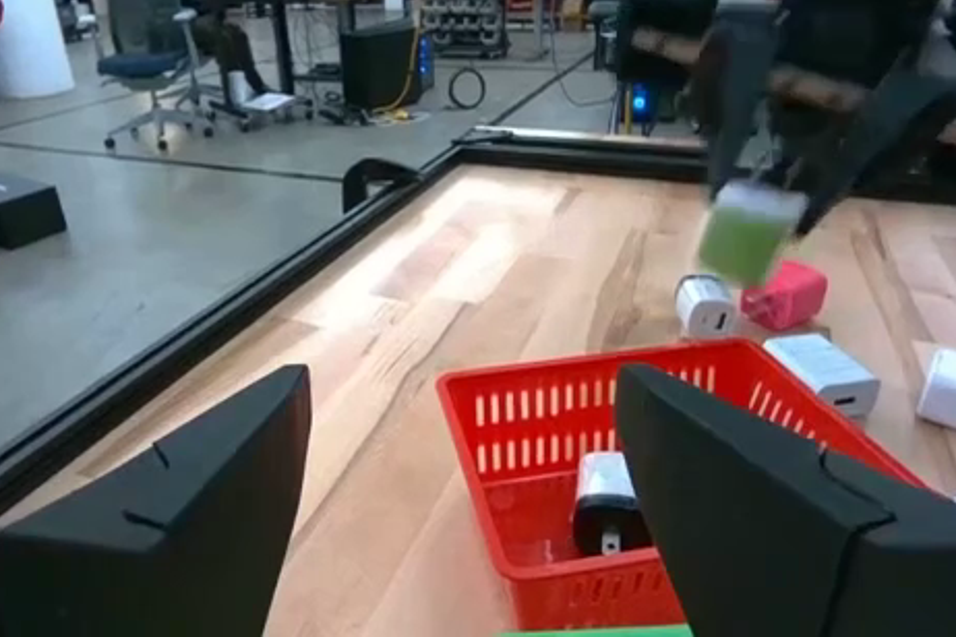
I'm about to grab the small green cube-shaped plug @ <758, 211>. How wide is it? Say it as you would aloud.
thirty millimetres

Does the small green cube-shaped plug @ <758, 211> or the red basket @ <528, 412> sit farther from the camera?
the red basket

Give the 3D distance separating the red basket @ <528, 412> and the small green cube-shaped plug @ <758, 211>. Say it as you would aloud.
one hundred twenty-nine millimetres

